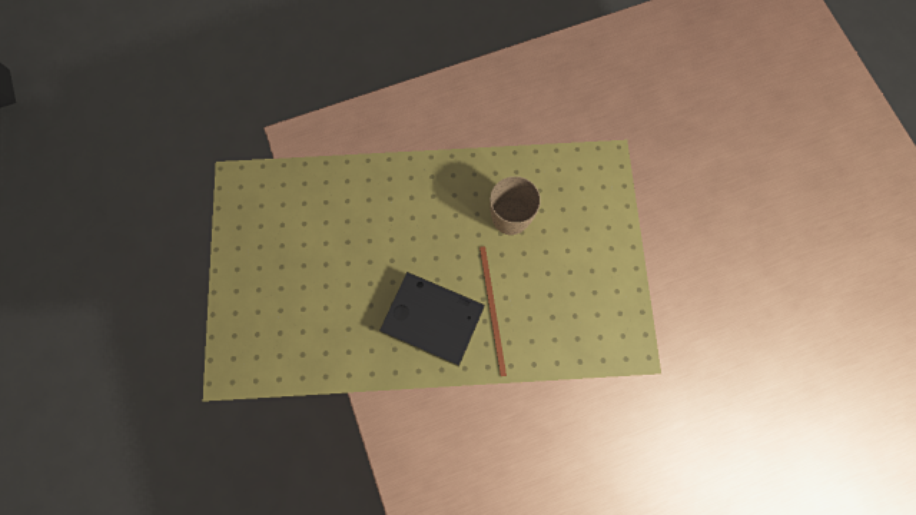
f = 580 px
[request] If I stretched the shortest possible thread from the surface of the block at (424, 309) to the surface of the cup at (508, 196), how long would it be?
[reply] 11.6 cm
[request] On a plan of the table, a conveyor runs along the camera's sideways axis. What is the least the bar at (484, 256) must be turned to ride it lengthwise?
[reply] 82 deg
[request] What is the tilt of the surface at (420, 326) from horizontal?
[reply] 0 deg
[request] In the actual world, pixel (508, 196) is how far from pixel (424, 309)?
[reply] 22.3 cm
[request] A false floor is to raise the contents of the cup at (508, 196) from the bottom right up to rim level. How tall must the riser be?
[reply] 7.6 cm
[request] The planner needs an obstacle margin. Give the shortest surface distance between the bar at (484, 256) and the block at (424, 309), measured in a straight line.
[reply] 0.8 cm
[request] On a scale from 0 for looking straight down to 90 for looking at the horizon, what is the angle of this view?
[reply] 15 deg
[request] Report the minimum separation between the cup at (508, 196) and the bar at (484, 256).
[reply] 3.3 cm
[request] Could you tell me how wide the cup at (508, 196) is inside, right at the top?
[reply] 7.0 cm
